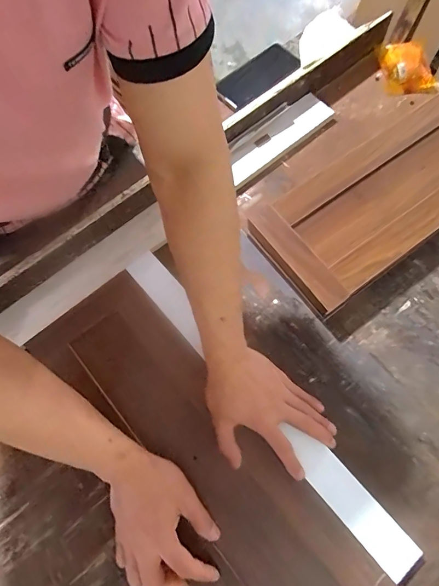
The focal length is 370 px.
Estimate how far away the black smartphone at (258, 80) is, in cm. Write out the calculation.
Opposite edges: (225, 98), (291, 52)
True size across the line of sight ~ 14.6 cm
Size in pixels = sqrt((291 - 225)**2 + (98 - 52)**2) = 80 px
Depth = focal length * true size / size in pixels = 370 * 14.6 / 80 = 67.5 cm
